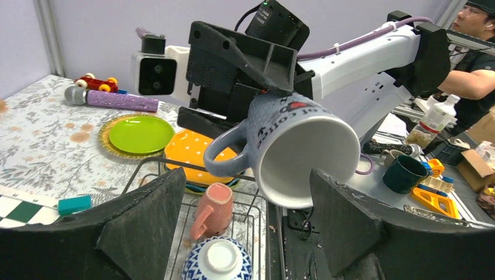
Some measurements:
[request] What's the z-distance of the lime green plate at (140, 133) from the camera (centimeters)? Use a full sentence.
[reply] The range from the camera to the lime green plate at (140, 133) is 63.7 cm.
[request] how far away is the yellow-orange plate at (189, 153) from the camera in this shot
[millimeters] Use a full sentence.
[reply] The depth of the yellow-orange plate at (189, 153) is 596 mm.
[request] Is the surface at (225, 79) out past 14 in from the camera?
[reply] No
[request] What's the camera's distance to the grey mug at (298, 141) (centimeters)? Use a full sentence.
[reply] In camera coordinates, the grey mug at (298, 141) has a depth of 16.8 cm.
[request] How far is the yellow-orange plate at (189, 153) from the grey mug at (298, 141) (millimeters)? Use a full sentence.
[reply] The vector from the yellow-orange plate at (189, 153) to the grey mug at (298, 141) has a length of 462 mm.
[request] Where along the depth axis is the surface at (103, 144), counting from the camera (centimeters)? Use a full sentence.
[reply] Seen from the camera, the surface at (103, 144) lies at a depth of 57.1 cm.
